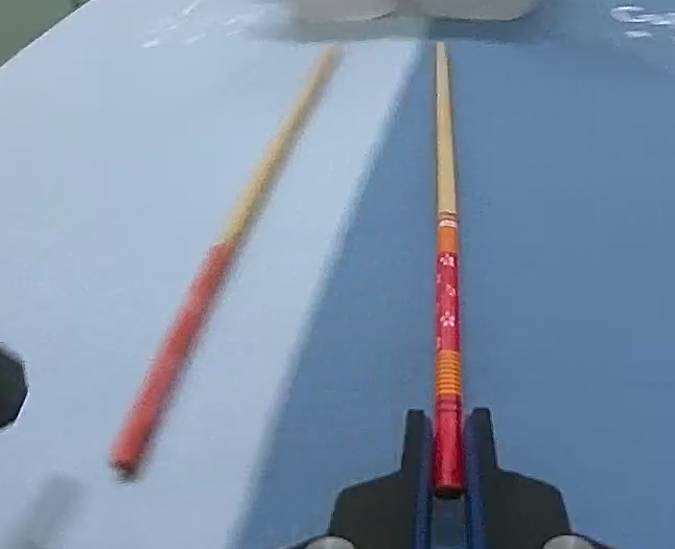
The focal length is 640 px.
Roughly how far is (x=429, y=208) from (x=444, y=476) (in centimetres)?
10.8

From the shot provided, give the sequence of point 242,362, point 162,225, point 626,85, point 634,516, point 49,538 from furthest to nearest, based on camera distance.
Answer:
1. point 626,85
2. point 162,225
3. point 242,362
4. point 49,538
5. point 634,516

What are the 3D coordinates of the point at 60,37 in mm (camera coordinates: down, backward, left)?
(-178, -437, 219)

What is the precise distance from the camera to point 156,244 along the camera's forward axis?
21.7cm

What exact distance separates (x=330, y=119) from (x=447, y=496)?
0.180 m

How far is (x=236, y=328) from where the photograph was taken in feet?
0.590

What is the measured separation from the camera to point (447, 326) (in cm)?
15.1

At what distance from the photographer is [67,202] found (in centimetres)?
25.1

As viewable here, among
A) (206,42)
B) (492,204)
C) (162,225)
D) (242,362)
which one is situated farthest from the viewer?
(206,42)

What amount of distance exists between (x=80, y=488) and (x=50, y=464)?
0.014 metres

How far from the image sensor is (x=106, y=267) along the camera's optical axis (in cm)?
21.2

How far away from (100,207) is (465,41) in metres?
0.191

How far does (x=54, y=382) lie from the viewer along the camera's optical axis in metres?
0.176

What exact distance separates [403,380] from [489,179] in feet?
0.288

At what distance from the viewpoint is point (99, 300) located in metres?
0.200

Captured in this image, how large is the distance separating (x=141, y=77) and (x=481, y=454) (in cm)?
30.3

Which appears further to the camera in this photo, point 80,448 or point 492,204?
point 492,204

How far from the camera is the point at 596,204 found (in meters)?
0.194

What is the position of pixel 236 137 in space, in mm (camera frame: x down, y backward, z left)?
(-57, -262, 43)

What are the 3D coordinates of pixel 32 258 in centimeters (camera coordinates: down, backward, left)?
(-0.6, -22.6, 11.7)

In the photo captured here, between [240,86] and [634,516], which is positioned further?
[240,86]

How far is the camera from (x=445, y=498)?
0.390 feet

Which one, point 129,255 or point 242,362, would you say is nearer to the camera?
point 242,362
